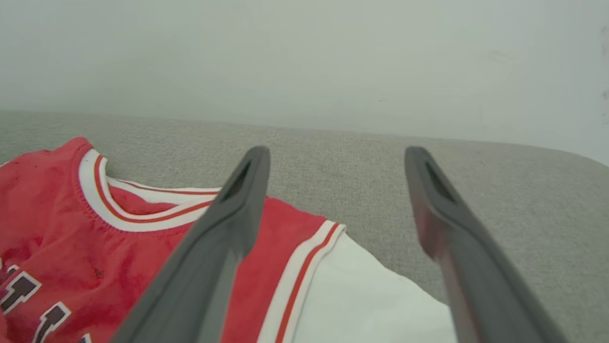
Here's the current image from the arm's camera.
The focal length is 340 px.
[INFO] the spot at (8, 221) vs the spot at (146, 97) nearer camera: the spot at (8, 221)
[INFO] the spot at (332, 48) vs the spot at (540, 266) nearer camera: the spot at (540, 266)
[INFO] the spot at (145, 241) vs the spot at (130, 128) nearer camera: the spot at (145, 241)
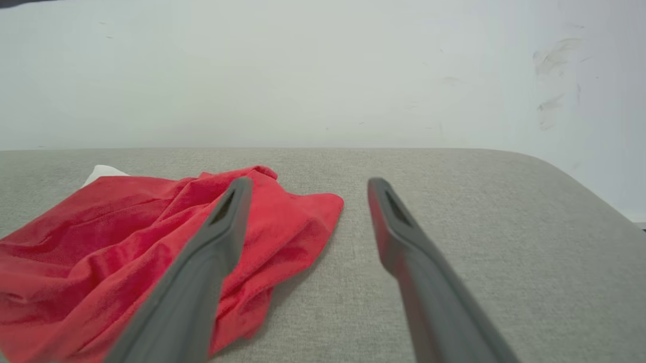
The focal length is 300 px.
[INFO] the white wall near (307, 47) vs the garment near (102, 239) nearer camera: the garment
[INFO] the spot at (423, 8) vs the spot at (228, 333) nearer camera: the spot at (228, 333)
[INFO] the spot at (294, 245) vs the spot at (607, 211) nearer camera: the spot at (294, 245)
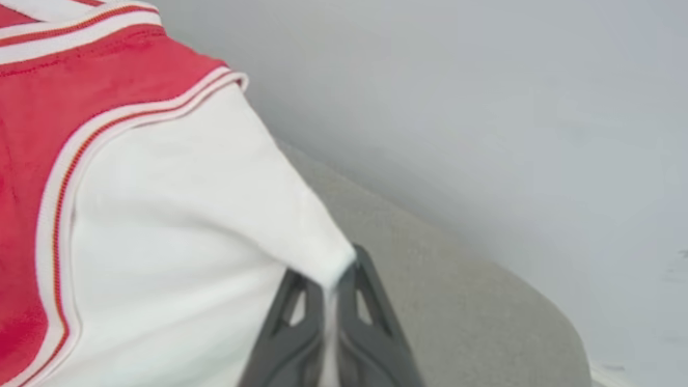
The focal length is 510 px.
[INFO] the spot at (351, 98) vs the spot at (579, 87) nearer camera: the spot at (579, 87)
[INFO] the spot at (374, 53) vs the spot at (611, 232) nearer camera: the spot at (374, 53)
